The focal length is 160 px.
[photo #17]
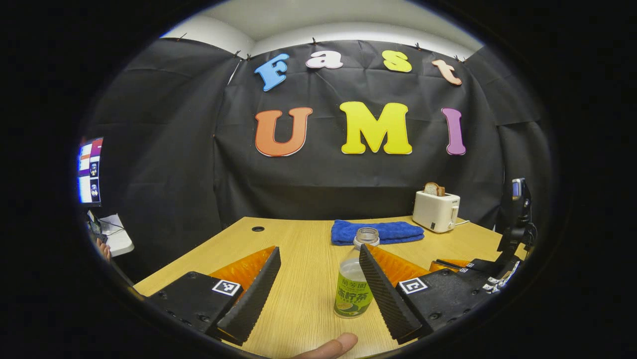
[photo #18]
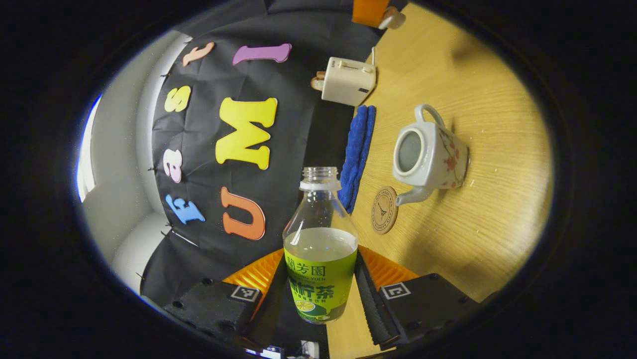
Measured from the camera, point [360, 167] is 42.5cm away.
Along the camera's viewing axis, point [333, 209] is 10.8cm out.
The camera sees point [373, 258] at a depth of 10.5cm.
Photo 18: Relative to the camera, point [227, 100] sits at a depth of 55.8cm.
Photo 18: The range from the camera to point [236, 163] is 65.7cm.
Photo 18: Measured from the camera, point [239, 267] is 74.7cm away.
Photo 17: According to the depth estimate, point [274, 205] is 73.7cm from the camera.
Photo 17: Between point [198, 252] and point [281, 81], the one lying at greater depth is point [281, 81].
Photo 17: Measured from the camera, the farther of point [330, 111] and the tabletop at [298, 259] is point [330, 111].
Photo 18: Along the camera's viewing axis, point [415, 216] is 18.3cm out.
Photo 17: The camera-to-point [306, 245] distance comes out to 46.7cm.
